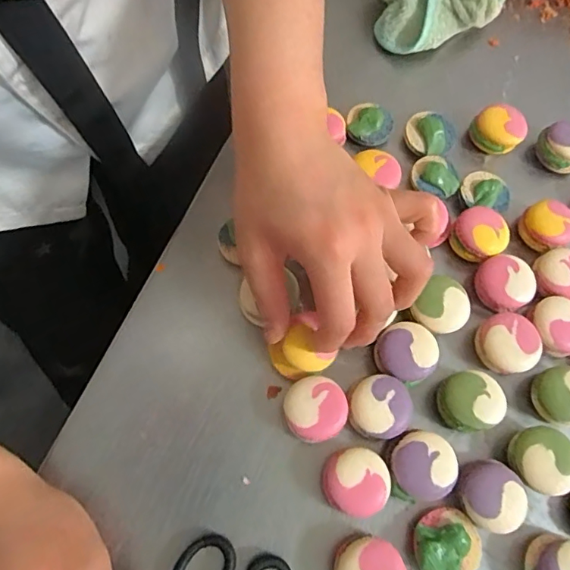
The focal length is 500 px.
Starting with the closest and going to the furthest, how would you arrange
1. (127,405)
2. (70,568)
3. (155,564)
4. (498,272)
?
(70,568), (155,564), (127,405), (498,272)

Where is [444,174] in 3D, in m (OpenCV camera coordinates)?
(0.118, -0.081, 0.367)

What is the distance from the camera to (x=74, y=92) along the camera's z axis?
336 mm

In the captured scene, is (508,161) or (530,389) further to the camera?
(508,161)

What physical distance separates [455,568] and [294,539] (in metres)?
0.09

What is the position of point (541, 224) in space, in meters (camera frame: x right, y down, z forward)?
(0.180, -0.042, 0.347)

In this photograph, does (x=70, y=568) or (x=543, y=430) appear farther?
(x=543, y=430)

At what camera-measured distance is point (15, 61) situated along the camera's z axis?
29.8cm

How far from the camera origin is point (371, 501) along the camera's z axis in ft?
0.91

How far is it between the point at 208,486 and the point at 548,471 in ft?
0.65

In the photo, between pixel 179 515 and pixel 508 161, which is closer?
pixel 179 515

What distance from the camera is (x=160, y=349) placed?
320mm

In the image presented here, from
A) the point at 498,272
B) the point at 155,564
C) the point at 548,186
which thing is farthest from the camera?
the point at 548,186

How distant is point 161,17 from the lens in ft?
1.20

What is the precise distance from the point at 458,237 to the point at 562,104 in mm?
184

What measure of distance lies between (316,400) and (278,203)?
117 millimetres

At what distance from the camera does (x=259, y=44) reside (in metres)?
0.27

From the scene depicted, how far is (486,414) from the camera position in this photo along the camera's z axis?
294 mm

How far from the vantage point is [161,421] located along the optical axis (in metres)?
0.30

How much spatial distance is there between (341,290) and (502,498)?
5.97 inches

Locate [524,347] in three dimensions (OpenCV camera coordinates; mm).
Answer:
(151, 39, 313)

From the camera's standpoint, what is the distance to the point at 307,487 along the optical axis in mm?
295
